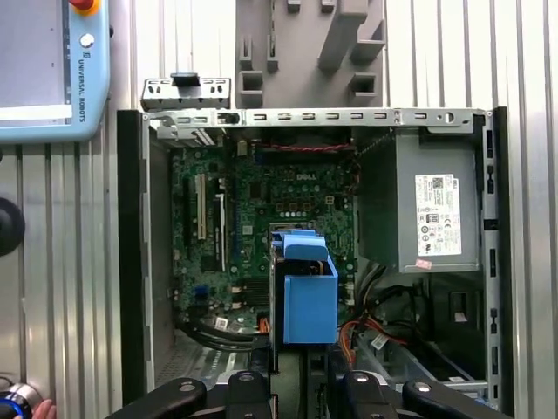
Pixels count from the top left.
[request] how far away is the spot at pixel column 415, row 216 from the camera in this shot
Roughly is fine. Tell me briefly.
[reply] About 13 inches.
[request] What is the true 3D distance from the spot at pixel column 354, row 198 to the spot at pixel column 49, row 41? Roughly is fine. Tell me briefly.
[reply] roughly 18 inches
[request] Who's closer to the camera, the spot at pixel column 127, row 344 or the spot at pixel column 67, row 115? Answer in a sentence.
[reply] That's the spot at pixel column 127, row 344.
